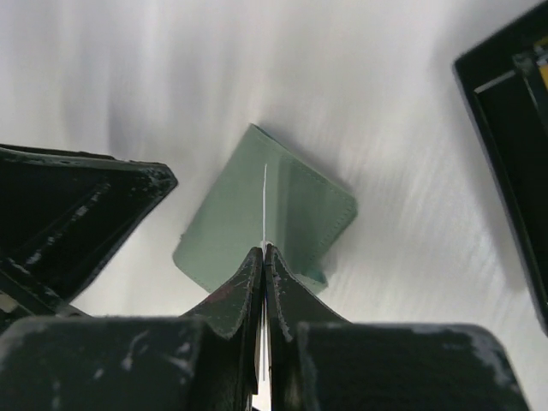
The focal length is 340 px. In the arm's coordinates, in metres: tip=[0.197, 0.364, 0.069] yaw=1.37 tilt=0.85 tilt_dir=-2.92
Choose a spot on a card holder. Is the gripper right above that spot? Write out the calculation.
Card holder: at (258, 223)
Going straight down, the gripper lands at: (298, 236)
Offset right in the image ≈ -0.024 m
Offset up in the image ≈ 0.006 m
Image right, in the arm's axes = (cos(yaw), sin(yaw)) = (cos(1.37), sin(1.37)) = (0.199, 0.980)
Image up, in the arm's axes = (-sin(yaw), cos(yaw)) = (-0.980, 0.199)
Move = offset right × image right + offset up × image up = -0.024 × (0.199, 0.980) + 0.006 × (-0.980, 0.199) = (-0.011, -0.022) m
New position = tip + move = (0.197, 0.364) + (-0.011, -0.022) = (0.186, 0.342) m
Distance to move = √((-0.011)² + (-0.022)²) = 0.025 m
Lined up (within 0.02 m)? 0.025 ≥ 0.02, so no
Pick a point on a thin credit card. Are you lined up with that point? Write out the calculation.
Thin credit card: at (264, 201)
Going straight down, the gripper lands at: (298, 236)
Offset right in the image ≈ -0.020 m
Offset up in the image ≈ 0.018 m
Image right, in the arm's axes = (cos(yaw), sin(yaw)) = (cos(1.37), sin(1.37)) = (0.199, 0.980)
Image up, in the arm's axes = (-sin(yaw), cos(yaw)) = (-0.980, 0.199)
Move = offset right × image right + offset up × image up = -0.020 × (0.199, 0.980) + 0.018 × (-0.980, 0.199) = (-0.022, -0.016) m
New position = tip + move = (0.197, 0.364) + (-0.022, -0.016) = (0.175, 0.348) m
Distance to move = √((-0.022)² + (-0.016)²) = 0.027 m
Lined up (within 0.02 m)? 0.027 ≥ 0.02, so no
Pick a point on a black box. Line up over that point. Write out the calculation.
Black box: at (514, 128)
Going straight down, the gripper lands at: (298, 236)
Offset right in the image ≈ 0.092 m
Offset up in the image ≈ 0.053 m
Image right, in the arm's axes = (cos(yaw), sin(yaw)) = (cos(1.37), sin(1.37)) = (0.199, 0.980)
Image up, in the arm's axes = (-sin(yaw), cos(yaw)) = (-0.980, 0.199)
Move = offset right × image right + offset up × image up = 0.092 × (0.199, 0.980) + 0.053 × (-0.980, 0.199) = (-0.034, 0.101) m
New position = tip + move = (0.197, 0.364) + (-0.034, 0.101) = (0.163, 0.465) m
Distance to move = √((-0.034)² + 0.101²) = 0.107 m
Lined up to begin with (within 0.02 m)? 0.107 ≥ 0.02, so no
